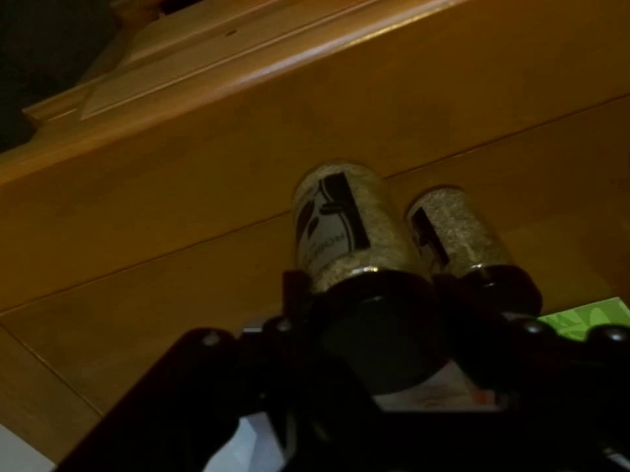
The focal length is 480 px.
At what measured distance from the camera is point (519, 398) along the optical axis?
93mm

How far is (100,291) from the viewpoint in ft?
1.022

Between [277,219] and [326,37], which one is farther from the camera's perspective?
[277,219]

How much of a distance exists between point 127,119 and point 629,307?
0.382 meters

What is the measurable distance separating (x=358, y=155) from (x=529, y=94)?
9.6 centimetres

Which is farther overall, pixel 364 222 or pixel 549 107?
pixel 549 107

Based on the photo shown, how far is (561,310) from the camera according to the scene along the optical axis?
0.379m

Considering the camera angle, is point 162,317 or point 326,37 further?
point 162,317

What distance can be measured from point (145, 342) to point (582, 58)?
32.4cm

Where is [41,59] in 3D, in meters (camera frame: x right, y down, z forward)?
(-0.561, -0.362, 0.958)

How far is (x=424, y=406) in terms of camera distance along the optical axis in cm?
35.0

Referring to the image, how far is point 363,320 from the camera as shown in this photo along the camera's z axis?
0.524 feet

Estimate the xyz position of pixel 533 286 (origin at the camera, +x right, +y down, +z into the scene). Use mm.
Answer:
(103, 24, 236)

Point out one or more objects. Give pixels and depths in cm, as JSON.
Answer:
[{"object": "label", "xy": [331, 223], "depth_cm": 20.4}]

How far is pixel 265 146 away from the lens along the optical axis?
26.4 centimetres

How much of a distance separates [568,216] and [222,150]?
22.5 cm

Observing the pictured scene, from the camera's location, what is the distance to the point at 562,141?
0.945ft

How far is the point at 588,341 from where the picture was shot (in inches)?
4.83
